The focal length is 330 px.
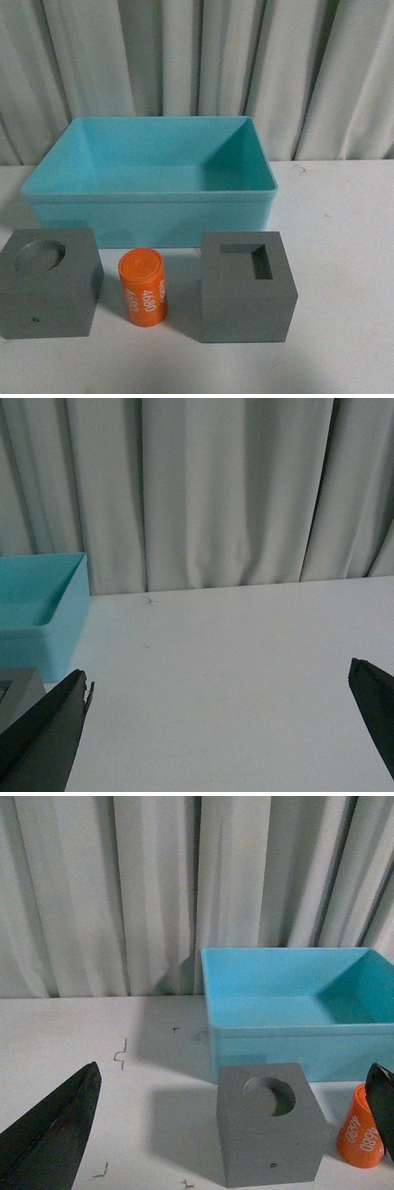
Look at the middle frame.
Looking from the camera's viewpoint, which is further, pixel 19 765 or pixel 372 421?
pixel 372 421

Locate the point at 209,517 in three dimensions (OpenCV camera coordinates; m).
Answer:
(0.023, -0.143, 0.609)

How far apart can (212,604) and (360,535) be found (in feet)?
1.112

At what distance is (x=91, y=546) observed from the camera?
1.926ft

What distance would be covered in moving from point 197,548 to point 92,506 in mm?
209

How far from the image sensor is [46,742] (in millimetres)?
73

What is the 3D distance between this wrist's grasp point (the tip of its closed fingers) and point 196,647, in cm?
42.2

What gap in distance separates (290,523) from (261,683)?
1.042ft

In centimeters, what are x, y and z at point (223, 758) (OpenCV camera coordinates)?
(2.9, 18.0, 35.7)

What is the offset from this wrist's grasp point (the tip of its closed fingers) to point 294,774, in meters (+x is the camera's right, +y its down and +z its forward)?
(0.100, 0.164, 0.241)

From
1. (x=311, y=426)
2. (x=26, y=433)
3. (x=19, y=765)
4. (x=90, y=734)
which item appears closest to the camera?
(x=19, y=765)

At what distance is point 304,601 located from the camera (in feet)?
2.086

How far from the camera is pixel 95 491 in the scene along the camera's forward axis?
544mm

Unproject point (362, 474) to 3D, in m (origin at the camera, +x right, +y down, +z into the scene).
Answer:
(0.288, -0.212, 0.587)

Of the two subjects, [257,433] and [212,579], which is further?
[212,579]

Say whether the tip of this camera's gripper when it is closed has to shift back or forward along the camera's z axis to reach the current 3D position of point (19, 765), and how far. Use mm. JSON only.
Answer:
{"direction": "back", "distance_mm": 37}

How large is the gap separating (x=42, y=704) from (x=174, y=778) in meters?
0.304

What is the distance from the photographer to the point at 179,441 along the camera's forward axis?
1.678 feet

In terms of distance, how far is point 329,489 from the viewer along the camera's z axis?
1.964 feet

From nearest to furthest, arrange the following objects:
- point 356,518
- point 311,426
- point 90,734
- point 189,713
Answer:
point 90,734 → point 189,713 → point 311,426 → point 356,518

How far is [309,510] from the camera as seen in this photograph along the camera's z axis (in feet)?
1.992

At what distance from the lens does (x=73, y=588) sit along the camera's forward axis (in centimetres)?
49.7

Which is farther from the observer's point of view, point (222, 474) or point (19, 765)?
point (222, 474)

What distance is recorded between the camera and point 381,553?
70.4cm

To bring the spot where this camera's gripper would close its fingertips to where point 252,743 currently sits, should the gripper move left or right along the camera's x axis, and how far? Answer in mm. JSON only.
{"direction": "right", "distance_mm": 61}

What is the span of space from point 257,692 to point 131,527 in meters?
0.361

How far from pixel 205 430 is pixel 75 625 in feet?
1.221
